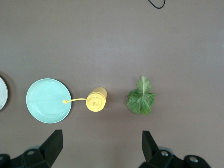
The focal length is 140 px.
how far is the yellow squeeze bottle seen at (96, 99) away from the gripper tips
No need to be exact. Roughly 27 cm
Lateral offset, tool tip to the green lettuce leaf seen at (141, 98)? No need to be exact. Right 14 cm
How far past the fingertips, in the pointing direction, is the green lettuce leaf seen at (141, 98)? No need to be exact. Roughly 42 cm
